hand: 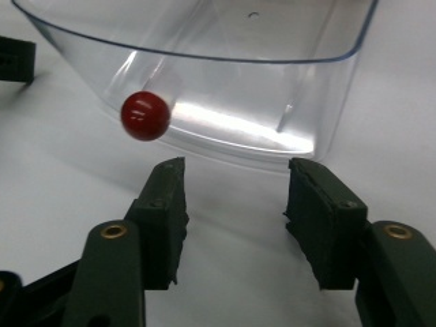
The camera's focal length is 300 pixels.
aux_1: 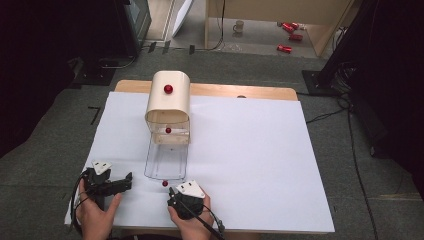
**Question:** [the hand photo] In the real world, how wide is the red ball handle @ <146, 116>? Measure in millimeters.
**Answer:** 16 mm

